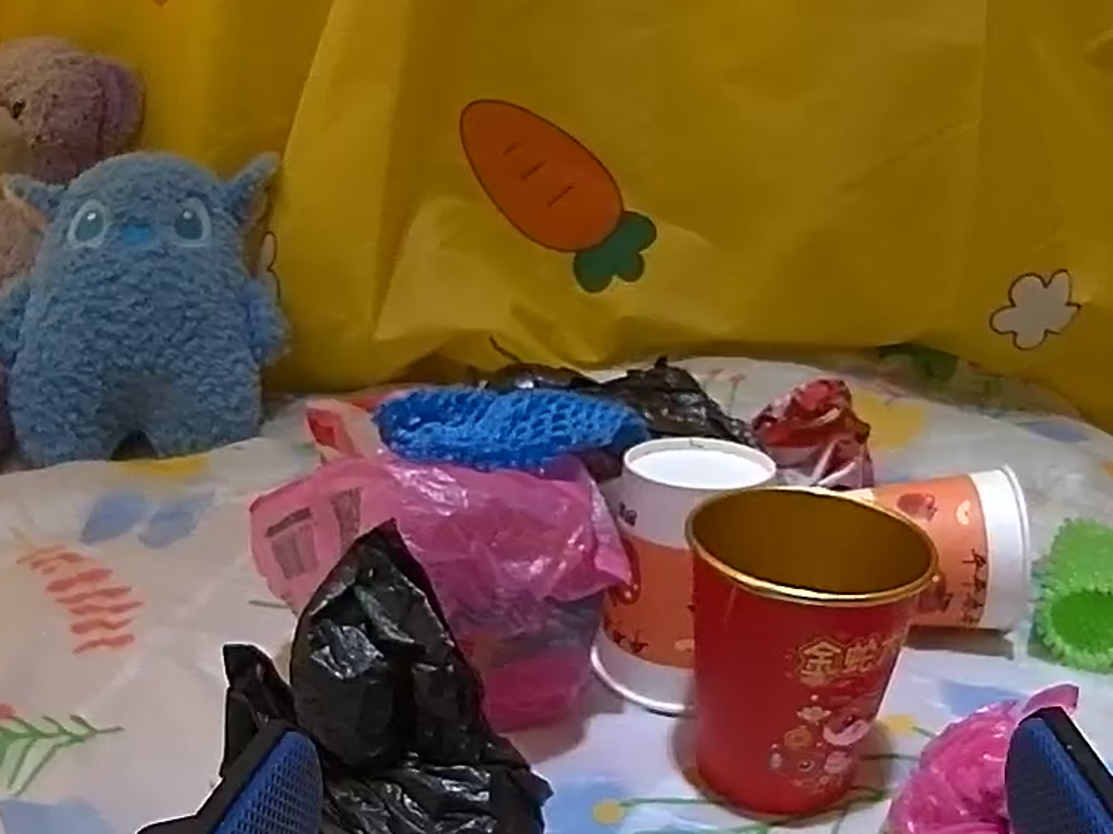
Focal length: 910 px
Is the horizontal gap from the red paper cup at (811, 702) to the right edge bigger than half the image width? no
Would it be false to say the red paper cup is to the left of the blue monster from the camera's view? yes
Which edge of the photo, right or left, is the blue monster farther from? right
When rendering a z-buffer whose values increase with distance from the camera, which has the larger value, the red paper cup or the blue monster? the blue monster
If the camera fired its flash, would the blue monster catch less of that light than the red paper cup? yes
